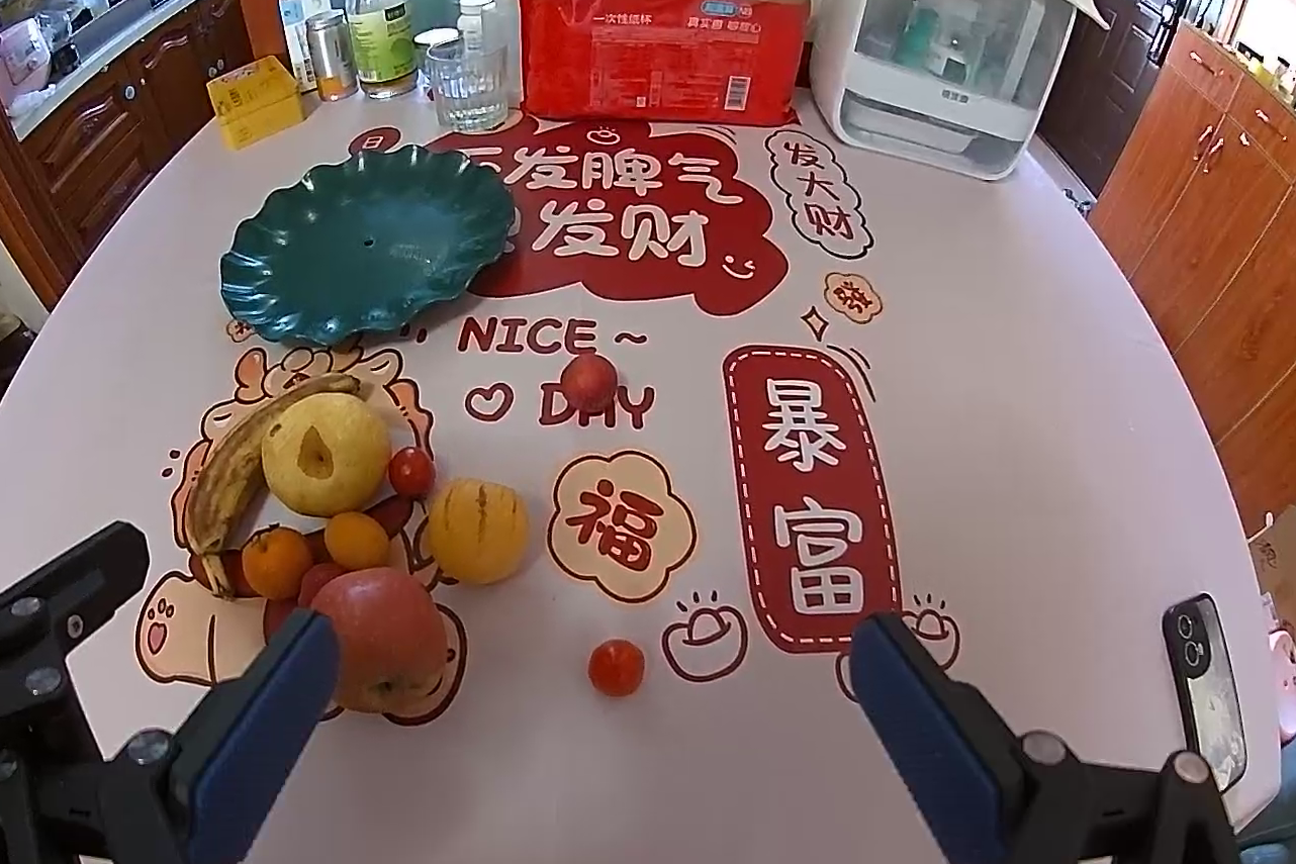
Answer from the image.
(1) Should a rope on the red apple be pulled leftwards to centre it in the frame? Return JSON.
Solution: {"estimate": "no"}
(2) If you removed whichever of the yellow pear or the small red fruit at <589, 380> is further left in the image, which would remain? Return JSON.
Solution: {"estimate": "the small red fruit"}
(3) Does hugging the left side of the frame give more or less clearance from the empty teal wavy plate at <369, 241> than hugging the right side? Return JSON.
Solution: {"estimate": "less"}
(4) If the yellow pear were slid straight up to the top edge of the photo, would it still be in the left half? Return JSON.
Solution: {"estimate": "yes"}
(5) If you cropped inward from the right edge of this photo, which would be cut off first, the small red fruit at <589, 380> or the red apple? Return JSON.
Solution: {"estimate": "the small red fruit"}
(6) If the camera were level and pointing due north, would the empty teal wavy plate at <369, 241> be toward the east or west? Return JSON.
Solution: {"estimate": "west"}
